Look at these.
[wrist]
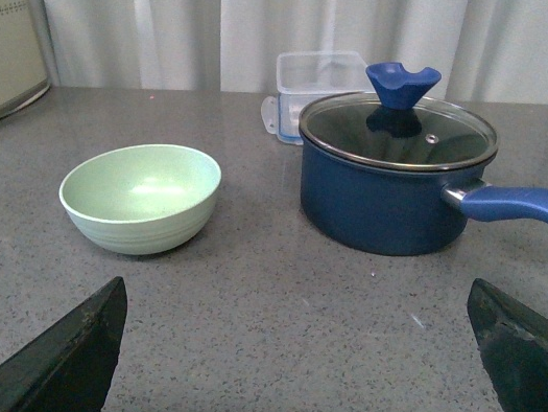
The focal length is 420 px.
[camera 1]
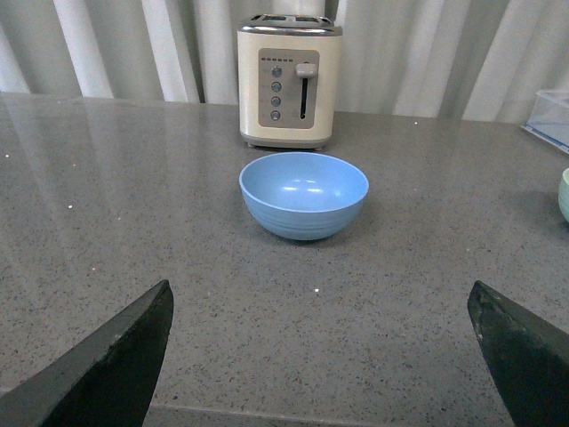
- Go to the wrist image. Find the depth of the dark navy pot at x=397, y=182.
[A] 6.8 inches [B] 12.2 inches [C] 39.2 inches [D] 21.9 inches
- B
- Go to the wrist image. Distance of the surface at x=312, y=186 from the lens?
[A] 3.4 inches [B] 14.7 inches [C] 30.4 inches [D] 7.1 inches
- B
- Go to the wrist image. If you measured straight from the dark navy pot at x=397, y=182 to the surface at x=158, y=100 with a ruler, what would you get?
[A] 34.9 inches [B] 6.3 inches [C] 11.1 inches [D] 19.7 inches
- D
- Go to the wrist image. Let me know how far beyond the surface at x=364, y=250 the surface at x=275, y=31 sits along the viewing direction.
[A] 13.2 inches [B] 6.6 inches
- A
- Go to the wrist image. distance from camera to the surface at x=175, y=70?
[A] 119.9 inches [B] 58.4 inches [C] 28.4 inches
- C
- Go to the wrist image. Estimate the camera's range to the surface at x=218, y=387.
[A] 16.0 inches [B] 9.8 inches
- B
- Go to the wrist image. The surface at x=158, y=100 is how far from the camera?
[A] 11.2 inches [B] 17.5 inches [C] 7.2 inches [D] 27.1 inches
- D
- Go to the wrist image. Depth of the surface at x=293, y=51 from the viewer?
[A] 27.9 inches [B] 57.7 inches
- A
